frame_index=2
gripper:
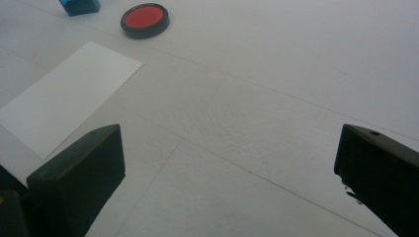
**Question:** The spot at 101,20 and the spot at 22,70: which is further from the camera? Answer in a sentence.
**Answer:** That would be the spot at 101,20.

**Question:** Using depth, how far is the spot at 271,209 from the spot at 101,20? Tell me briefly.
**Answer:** Roughly 35.2 centimetres.

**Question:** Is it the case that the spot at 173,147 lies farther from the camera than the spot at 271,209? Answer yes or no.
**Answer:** yes

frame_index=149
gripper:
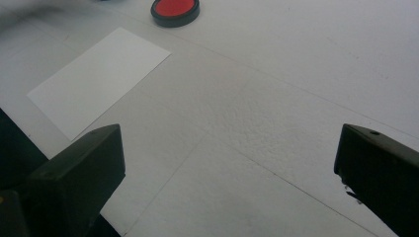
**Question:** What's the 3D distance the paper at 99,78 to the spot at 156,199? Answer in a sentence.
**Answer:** They're about 16.5 centimetres apart.

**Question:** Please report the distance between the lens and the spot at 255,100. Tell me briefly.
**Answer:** Roughly 21.4 centimetres from the viewpoint.

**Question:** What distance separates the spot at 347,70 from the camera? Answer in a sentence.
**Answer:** It's roughly 22.0 centimetres from the lens.

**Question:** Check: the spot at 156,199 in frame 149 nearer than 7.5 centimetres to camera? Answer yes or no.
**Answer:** no

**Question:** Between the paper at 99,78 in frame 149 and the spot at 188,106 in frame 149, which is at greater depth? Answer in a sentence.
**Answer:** The paper at 99,78 in frame 149 is farther.

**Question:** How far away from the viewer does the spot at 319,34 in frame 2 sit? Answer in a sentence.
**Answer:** The depth is 26.6 centimetres.

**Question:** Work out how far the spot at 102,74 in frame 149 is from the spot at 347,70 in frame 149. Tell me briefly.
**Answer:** ~27.4 centimetres

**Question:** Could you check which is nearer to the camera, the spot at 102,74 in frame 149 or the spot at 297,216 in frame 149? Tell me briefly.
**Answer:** Closer: the spot at 297,216 in frame 149

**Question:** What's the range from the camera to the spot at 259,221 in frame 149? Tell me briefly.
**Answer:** Roughly 15.7 centimetres.

